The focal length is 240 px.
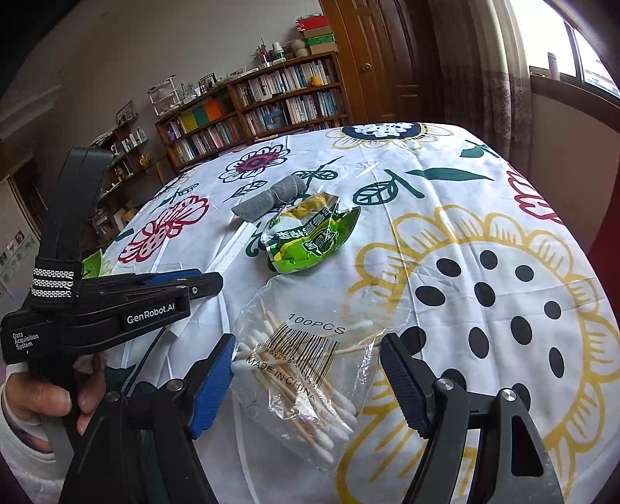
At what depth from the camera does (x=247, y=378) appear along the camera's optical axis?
10.3cm

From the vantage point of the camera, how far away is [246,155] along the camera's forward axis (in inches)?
18.48

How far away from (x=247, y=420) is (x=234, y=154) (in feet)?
1.87

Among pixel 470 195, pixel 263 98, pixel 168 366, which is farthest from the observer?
pixel 263 98

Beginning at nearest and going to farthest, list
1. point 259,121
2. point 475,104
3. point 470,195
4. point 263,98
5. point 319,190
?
point 470,195 → point 319,190 → point 475,104 → point 263,98 → point 259,121

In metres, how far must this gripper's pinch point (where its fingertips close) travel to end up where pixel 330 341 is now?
0.01

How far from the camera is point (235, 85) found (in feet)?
4.34

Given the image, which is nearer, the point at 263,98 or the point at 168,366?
the point at 168,366

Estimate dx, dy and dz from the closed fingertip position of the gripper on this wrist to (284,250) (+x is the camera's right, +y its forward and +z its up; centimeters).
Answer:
(-2.4, 6.5, 5.5)

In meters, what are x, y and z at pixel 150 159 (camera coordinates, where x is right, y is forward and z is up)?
(-1.668, 1.853, 1.174)

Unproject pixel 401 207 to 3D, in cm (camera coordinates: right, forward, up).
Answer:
(8.7, 21.4, 6.3)

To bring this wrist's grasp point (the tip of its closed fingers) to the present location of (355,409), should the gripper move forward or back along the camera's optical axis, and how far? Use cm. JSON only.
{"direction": "back", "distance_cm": 3.2}

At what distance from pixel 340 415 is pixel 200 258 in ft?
0.72

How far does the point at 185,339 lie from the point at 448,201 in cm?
27.3

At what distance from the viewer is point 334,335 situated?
0.12 meters

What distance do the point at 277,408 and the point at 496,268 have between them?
6.85 inches

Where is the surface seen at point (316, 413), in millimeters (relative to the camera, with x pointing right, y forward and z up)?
(2, 92, -62)

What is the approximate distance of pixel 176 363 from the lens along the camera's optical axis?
157 mm

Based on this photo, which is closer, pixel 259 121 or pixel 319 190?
pixel 319 190

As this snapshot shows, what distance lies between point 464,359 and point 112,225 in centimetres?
339.4

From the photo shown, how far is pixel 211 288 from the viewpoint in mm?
184

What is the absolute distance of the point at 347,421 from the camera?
0.302 ft

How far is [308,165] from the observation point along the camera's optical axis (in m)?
0.33

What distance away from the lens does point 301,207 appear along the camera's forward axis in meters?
0.25

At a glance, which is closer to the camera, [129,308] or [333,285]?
[129,308]

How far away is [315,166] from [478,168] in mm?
233

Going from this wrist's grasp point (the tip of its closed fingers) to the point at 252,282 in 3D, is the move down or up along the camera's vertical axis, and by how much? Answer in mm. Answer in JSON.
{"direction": "up", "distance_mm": 29}
